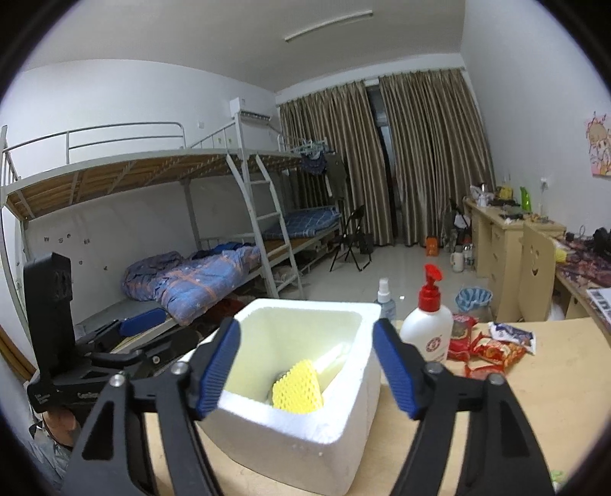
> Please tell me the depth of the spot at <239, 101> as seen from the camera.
Approx. 2.55 metres.
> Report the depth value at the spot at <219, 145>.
Approx. 2.54 metres.
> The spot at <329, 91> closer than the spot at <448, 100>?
No.
